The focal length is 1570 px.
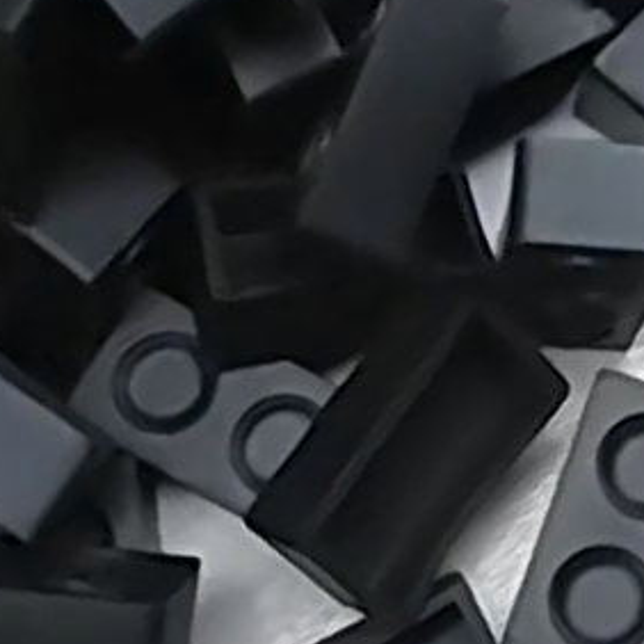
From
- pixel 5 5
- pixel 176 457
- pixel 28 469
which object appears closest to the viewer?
pixel 5 5

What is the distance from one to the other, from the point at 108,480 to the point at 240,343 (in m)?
0.027

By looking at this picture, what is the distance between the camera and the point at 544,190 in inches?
8.00

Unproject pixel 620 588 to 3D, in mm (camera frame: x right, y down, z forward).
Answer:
(41, 37, 218)

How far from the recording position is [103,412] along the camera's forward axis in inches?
9.10

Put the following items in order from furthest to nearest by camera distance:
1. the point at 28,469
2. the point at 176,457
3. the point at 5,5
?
the point at 176,457
the point at 28,469
the point at 5,5

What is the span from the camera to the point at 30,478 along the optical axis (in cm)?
20.7

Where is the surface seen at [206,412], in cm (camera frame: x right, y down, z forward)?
(-1.6, 1.3, 23.0)

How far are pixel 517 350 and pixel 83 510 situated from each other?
0.065m

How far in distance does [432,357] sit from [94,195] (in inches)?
2.06

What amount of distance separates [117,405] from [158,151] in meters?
0.037

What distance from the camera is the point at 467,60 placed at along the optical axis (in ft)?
0.687

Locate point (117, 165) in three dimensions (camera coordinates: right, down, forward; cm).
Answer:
(-2.9, -2.2, 22.2)

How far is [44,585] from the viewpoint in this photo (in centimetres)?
20.1

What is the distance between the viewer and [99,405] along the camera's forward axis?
232 millimetres

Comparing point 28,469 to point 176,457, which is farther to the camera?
point 176,457

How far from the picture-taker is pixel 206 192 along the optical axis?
22.8cm

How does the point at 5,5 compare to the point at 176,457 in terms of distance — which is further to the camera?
the point at 176,457

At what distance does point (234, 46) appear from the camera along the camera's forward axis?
0.705 ft

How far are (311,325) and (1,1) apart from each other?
0.070 meters

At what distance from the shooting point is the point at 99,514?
0.226 m

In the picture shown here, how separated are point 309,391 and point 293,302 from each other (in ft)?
0.043
